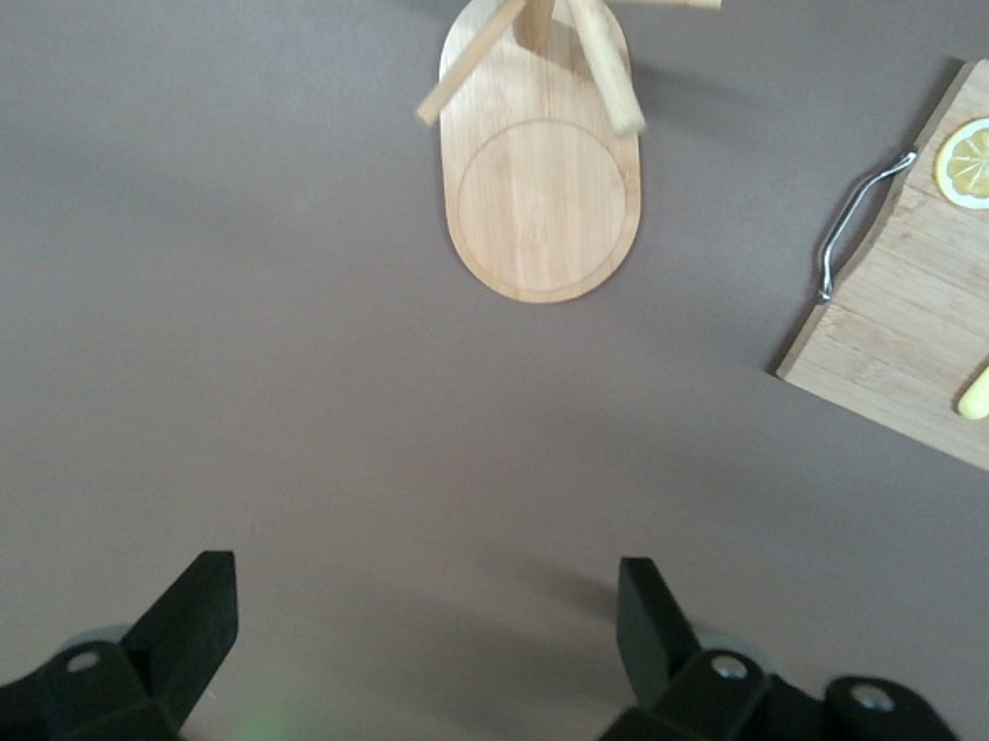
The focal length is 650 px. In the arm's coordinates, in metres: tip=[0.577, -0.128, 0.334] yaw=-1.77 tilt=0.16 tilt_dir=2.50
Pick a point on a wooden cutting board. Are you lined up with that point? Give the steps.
Wooden cutting board: pixel (906, 334)
Going straight down, the gripper lands at: (485, 324)
Offset right in the image ≈ 0.300 m
Offset up in the image ≈ -0.007 m
Image right, in the arm's axes = (cos(yaw), sin(yaw)) = (cos(-1.77), sin(-1.77)) = (-0.198, -0.980)
Image up, in the arm's axes = (-sin(yaw), cos(yaw)) = (0.980, -0.198)
Move = offset right × image right + offset up × image up = 0.300 × (-0.198, -0.980) + (-0.007) × (0.980, -0.198) = (-0.066, -0.293) m
New position = tip + move = (0.577, -0.128) + (-0.066, -0.293) = (0.511, -0.421) m
Length of the move = √((-0.066)² + (-0.293)²) = 0.300 m
Lined up (within 0.02 m)? 0.300 ≥ 0.02, so no
